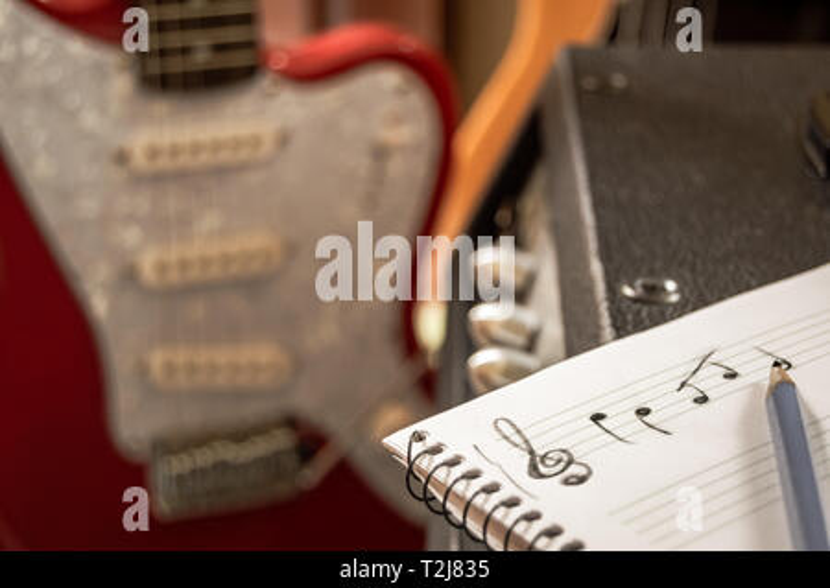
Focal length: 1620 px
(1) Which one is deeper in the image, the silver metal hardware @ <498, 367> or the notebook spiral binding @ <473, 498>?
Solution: The silver metal hardware.
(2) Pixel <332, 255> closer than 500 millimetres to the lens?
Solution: No.
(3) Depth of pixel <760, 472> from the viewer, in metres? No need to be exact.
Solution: Approximately 0.40 metres.
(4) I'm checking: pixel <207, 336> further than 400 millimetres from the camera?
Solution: Yes.
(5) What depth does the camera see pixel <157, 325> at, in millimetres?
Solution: Approximately 744 millimetres.
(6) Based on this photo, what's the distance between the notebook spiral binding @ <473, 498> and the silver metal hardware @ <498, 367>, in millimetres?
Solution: Approximately 139 millimetres.
